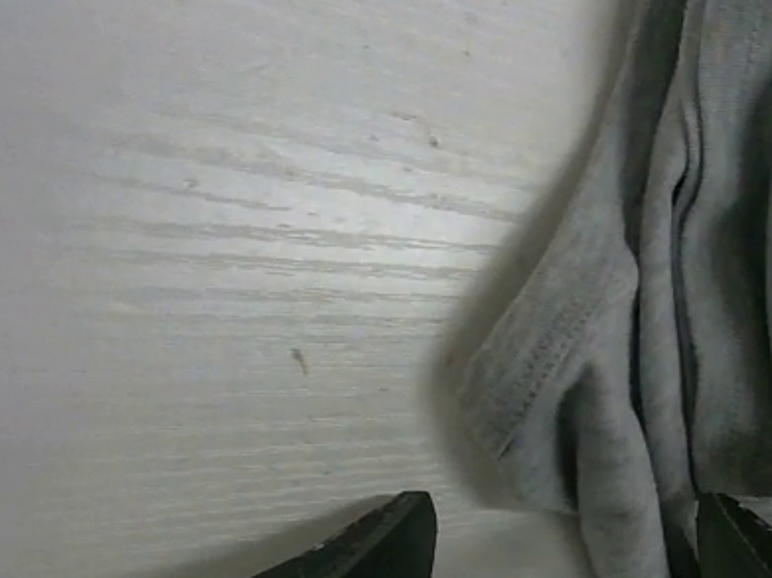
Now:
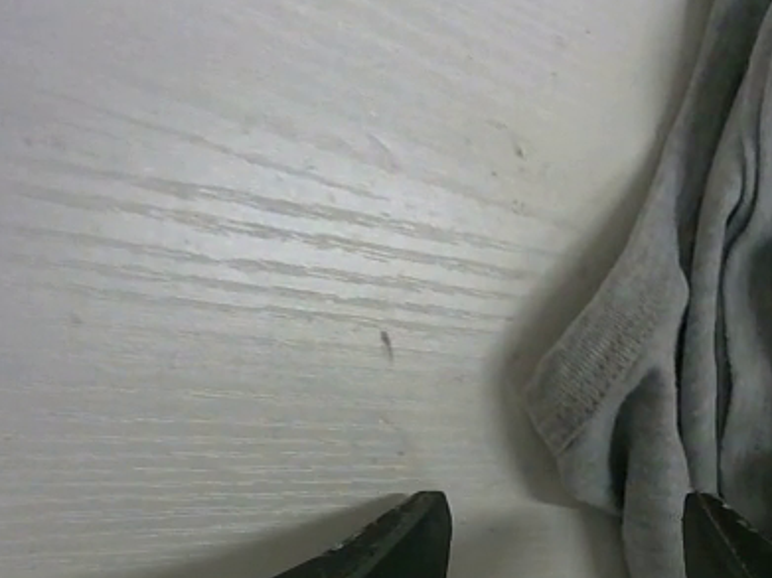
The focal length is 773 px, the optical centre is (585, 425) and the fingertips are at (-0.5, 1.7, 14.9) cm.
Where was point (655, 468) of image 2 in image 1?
[601, 466]
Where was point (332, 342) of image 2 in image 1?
[238, 365]
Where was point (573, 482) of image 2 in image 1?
[518, 487]
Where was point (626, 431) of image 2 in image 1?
[571, 429]
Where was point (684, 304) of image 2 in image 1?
[631, 288]
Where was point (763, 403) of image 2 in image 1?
[734, 384]
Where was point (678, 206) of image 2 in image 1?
[622, 181]
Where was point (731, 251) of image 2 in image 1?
[685, 224]
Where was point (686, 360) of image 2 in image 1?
[641, 346]
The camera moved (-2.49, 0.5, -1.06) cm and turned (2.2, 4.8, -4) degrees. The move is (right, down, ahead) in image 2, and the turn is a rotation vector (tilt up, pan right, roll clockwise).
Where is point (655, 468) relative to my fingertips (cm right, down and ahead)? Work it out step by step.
Same point in image 1: (601, 466)
Lens distortion: small
Corrected for the turn = (601, 466) rotated by (-2.2, -4.8, 4) degrees = (532, 495)
Shift in x = 532 - 655 = -123 px
Pixels from centre = 532 - 585 = -53 px
Depth = (focal length * move right - pixels from centre * move ahead) / shift = (773 * (-2.49) - (-53) * (-1.06)) / (-123) = (-1924.77 - 56.18) / (-123) = -1980.95 / (-123) = 16.1 cm
Right of the camera = (x - centre x) * depth / focal length = (655 - 585) * 16.1 / 773 = 1.5 cm
Down from the camera = (y - centre y) * depth / focal length = (468 - 425) * 16.1 / 773 = 0.9 cm
From the fingertips = (right, down, depth) - fingertips = (1.5, 0.9, 16.1) - (-0.5, 1.7, 14.9) = (2.0, -0.8, 1.2) cm
If I closed now, would that point be between the fingertips? maybe
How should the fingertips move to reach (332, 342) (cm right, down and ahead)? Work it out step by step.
Same point in image 1: (238, 365)
Lens distortion: small
Corrected for the turn = (238, 365) rotated by (-2.2, -4.8, 4) degrees = (162, 366)
Shift in x = 162 - 332 = -170 px
Pixels from centre = 162 - 585 = -423 px
Depth = (focal length * move right - pixels from centre * move ahead) / shift = (773 * (-2.49) - (-423) * (-1.06)) / (-170) = (-1924.77 - 448.38) / (-170) = -2373.15 / (-170) = 14.0 cm
Right of the camera = (x - centre x) * depth / focal length = (332 - 585) * 14.0 / 773 = -4.6 cm
Down from the camera = (y - centre y) * depth / focal length = (342 - 425) * 14.0 / 773 = -1.5 cm
From the fingertips = (right, down, depth) - fingertips = (-4.6, -1.5, 14.0) - (-0.5, 1.7, 14.9) = (-4.1, -3.2, -0.9) cm
If I closed now, would that point be between the fingertips? no
